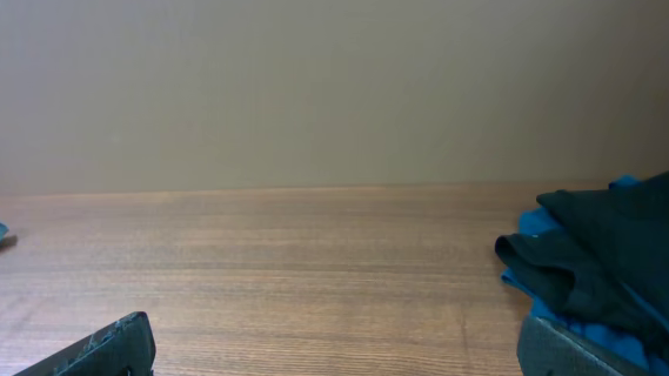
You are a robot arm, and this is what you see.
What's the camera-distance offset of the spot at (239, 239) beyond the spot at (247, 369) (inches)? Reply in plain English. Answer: That's about 7.6 inches.
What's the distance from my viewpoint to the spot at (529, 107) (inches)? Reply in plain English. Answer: It's 21.6 inches away.
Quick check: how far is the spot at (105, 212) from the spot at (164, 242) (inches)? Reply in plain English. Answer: 7.0 inches
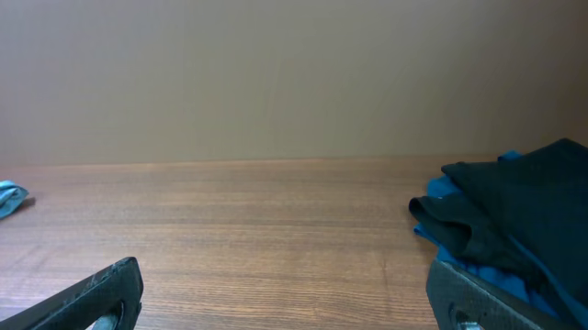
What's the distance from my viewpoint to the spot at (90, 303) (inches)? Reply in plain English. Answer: It's 2.8 inches away.
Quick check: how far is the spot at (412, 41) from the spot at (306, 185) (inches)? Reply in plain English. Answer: 12.3 inches
